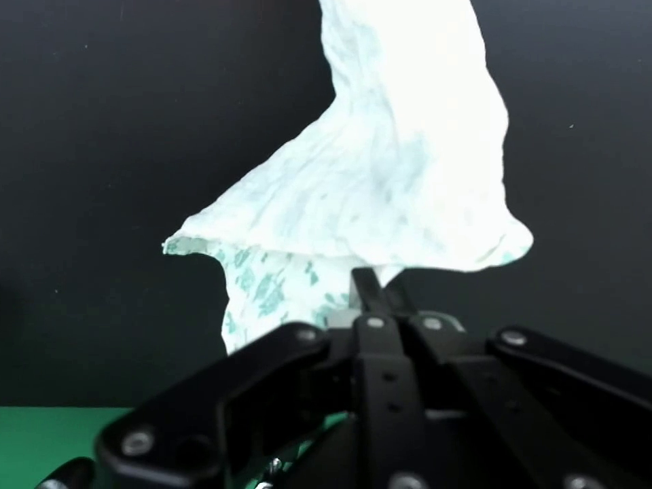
I want to know how far the white cloth at pixel [407, 169] is from the camera.
16.9 centimeters
Could you estimate how much farther the spot at [600, 148] is from the camera than the spot at [501, 426]?
27.2 centimeters
In the actual world, the spot at [617, 79] is how far from the spot at [501, 426]?
32.2 centimeters
What's the depth of the spot at [437, 300] in this frame?
41.2 centimeters
closer to camera: the spot at [627, 87] or the spot at [41, 109]?
the spot at [41, 109]
Can you tell how far the spot at [107, 115] is from the camera?
29.7 centimeters
In this image, is the spot at [617, 79] over 13 centimeters away from the camera? Answer yes or no.
yes
